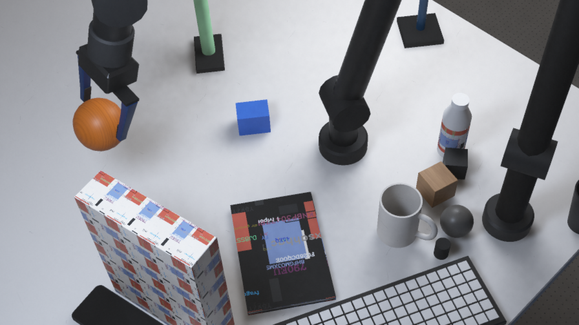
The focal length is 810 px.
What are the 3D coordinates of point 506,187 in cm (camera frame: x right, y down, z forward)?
(35.2, 4.0, 130.4)

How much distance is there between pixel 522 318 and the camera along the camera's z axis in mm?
2044

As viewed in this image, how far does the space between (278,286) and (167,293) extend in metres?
0.22

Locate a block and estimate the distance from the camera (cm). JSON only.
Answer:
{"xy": [436, 184], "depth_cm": 140.1}

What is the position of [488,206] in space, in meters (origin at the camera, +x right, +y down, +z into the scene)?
(0.342, 0.076, 1.387)

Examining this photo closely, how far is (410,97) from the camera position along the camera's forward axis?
5.213 ft

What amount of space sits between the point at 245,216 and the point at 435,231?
0.33m

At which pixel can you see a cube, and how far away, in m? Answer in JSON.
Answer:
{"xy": [456, 161], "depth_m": 1.441}

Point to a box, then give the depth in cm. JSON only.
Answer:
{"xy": [156, 255], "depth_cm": 109.8}

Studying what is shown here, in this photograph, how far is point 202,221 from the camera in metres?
1.43

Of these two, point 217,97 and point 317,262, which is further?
point 217,97

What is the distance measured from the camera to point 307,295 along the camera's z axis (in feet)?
4.34

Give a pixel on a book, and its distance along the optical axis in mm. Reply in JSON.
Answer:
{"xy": [281, 253], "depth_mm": 1372}

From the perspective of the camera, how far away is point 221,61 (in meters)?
1.64

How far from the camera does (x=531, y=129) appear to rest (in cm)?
118.4

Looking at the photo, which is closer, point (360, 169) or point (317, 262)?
point (317, 262)

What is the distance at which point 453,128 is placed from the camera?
4.662 ft

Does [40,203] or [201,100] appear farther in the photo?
[201,100]

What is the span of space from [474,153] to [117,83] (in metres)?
0.69

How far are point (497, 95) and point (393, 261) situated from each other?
0.44m

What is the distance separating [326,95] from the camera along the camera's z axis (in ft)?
4.61
